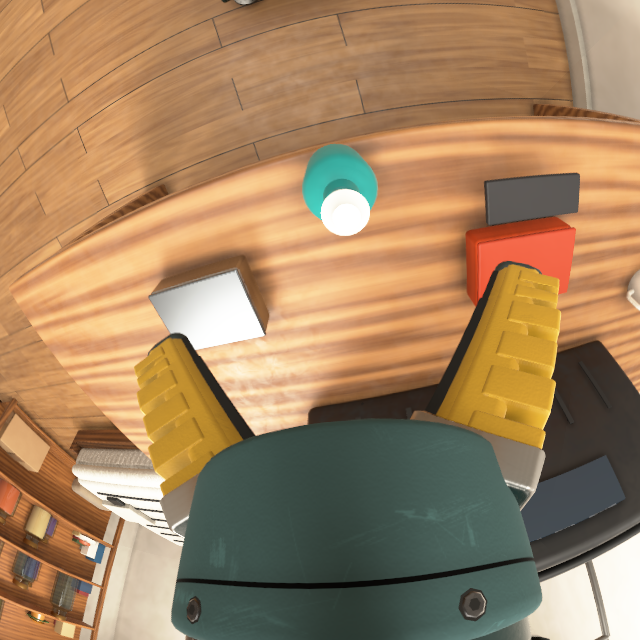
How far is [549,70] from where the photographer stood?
0.77 meters

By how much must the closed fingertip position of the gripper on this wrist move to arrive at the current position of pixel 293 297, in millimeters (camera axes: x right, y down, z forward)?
(-50, -40, 402)

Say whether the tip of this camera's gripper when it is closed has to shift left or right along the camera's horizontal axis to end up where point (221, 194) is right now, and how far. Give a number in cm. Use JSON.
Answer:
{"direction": "left", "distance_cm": 14.6}

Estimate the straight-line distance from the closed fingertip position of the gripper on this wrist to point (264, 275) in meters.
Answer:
0.40

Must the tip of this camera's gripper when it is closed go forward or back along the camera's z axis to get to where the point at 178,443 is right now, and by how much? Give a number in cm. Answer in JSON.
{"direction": "back", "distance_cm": 4.8}

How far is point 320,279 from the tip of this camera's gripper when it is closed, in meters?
0.39

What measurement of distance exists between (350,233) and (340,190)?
0.04 meters

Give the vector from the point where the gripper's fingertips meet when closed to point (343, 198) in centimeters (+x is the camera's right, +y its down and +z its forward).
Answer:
(1.1, -9.9, 12.3)

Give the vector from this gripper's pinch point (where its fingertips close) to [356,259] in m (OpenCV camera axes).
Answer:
(0.047, -0.095, 0.361)

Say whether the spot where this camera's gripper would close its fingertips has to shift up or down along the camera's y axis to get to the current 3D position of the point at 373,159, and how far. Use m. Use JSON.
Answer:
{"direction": "up", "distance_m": 0.216}

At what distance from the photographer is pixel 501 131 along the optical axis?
0.35 meters

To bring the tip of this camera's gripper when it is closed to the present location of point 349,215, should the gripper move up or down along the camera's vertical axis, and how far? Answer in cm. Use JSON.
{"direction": "up", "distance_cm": 8.5}

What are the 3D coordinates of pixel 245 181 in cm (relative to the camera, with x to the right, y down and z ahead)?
(-10.2, -18.9, 40.7)

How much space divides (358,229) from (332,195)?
3.6cm

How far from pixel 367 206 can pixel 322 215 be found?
37 millimetres

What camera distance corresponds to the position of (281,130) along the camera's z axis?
1.00 metres

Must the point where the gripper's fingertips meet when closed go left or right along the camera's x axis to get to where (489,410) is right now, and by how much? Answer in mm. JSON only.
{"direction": "right", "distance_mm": 27}

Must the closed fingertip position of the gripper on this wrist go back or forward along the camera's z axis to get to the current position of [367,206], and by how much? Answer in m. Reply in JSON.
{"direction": "forward", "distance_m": 0.131}

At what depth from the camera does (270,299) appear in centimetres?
52.2

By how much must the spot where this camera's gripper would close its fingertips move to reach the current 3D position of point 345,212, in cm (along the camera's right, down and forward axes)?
(1.2, -8.7, 12.3)
